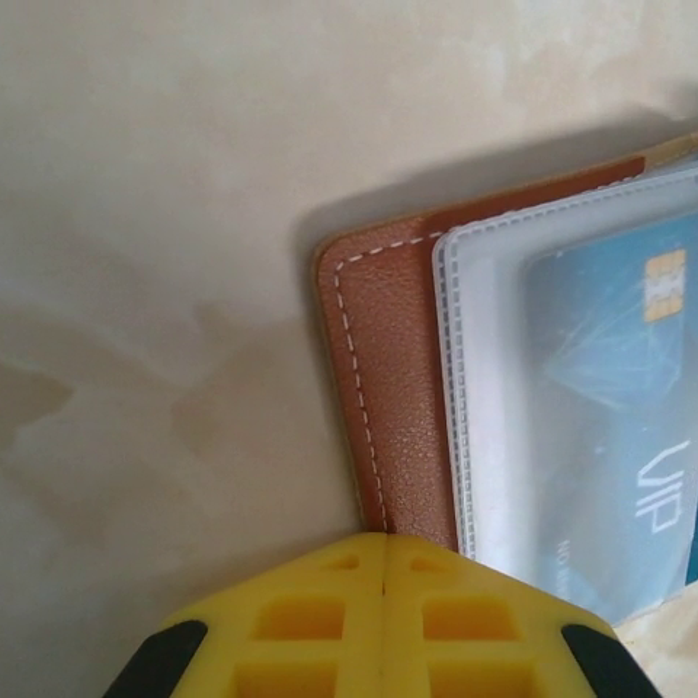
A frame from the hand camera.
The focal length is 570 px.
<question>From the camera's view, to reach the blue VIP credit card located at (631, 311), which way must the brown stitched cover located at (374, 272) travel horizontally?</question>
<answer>right</answer>
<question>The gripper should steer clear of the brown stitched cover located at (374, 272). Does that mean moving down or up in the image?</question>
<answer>down</answer>
